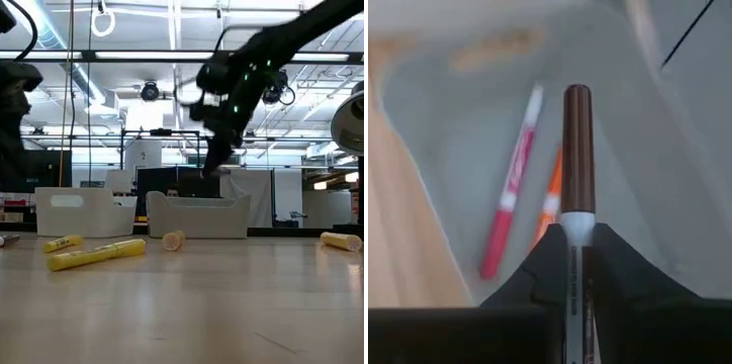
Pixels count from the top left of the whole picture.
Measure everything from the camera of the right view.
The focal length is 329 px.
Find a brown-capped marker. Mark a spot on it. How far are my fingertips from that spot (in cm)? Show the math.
Where the fingertips would meet: pixel (573, 239), depth: about 10.9 cm
Brown-capped marker: pixel (576, 152), depth: about 11.1 cm
Ahead = object depth - fingertip depth = 11.1 - 10.9 = 0.2 cm
Right of the fingertips: about 0.1 cm
Down from the fingertips: about -2.9 cm
Total distance = sqrt(ahead^2 + right^2 + down^2) = sqrt(0.2^2 + 0.1^2 + (-2.9)^2) = 2.9 cm
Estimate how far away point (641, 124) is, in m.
0.204
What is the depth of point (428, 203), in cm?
22.3
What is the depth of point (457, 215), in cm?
22.3
